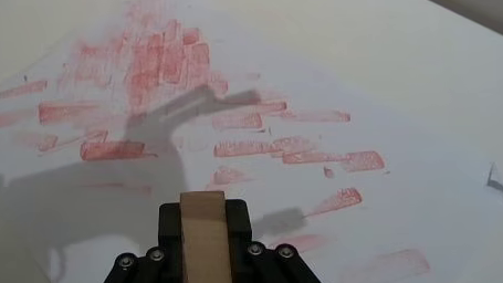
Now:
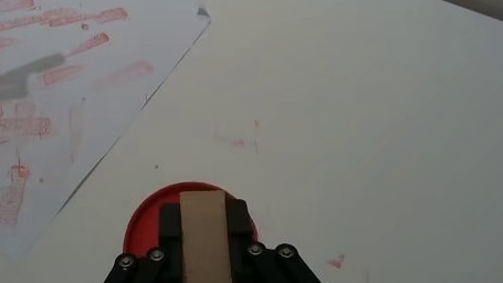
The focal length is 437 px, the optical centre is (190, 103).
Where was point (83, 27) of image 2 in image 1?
[326, 172]
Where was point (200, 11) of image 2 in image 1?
[492, 182]
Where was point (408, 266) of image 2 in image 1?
out of view
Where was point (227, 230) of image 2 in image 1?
on the gripper
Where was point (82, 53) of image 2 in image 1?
[327, 215]
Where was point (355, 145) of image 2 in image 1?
out of view
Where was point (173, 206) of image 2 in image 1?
on the gripper
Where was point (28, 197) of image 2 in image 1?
out of view
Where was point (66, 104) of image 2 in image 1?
out of view
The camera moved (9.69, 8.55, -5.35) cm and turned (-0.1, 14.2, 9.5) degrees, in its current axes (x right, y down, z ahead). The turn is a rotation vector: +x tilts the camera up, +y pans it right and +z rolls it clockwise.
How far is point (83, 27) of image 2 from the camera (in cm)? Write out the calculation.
In image 1: (326, 172)
Lens distortion: small
With the camera's turn undone = (326, 172) rotated by (0.1, -14.2, -9.5) degrees = (223, 154)
Parallax in x = 223 - 83 = 140 px
Pixels from centre = 223 - 190 = 33 px
Depth = (focal length * move right - pixels from centre * move ahead) / parallax = (437 * 9.69 - 33 * (-5.35)) / 140 = (4234.53 - (-176.55)) / 140 = 4411.08 / 140 = 31.5 cm
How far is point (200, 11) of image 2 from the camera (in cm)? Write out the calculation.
In image 1: (492, 182)
Lens distortion: small
With the camera's turn undone = (492, 182) rotated by (0.1, -14.2, -9.5) degrees = (361, 135)
Parallax in x = 361 - 200 = 161 px
Pixels from centre = 361 - 190 = 171 px
Depth = (focal length * move right - pixels from centre * move ahead) / parallax = (437 * 9.69 - 171 * (-5.35)) / 161 = (4234.53 - (-914.85)) / 161 = 5149.38 / 161 = 32.0 cm
